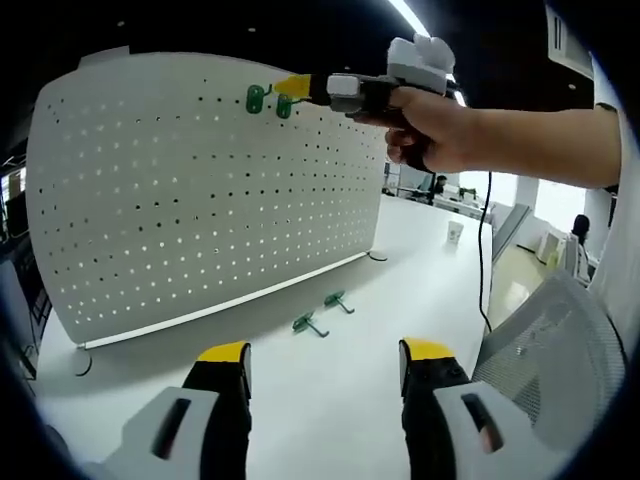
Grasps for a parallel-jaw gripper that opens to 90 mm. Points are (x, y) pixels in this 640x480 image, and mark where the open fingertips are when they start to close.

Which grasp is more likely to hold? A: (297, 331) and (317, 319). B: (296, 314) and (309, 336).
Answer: B

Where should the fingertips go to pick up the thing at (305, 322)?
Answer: [[300, 311], [312, 338]]

